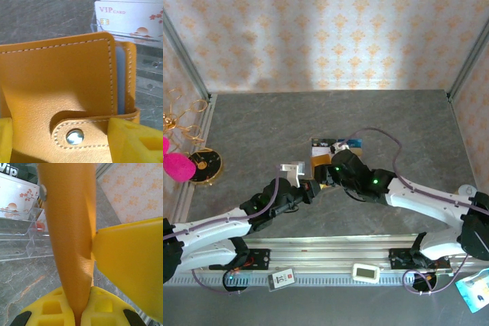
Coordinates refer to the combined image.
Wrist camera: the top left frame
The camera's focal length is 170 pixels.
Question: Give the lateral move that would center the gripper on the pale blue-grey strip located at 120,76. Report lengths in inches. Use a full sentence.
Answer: Relative to the jaws, the side-to-side position of the pale blue-grey strip located at 120,76 is 1.2 inches right.

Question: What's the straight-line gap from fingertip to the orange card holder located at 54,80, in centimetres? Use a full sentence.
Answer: The gap from the gripper tips to the orange card holder located at 54,80 is around 2.6 centimetres.

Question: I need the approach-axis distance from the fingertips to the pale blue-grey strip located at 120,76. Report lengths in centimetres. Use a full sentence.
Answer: The axial distance from the jaws to the pale blue-grey strip located at 120,76 is 0.8 centimetres.

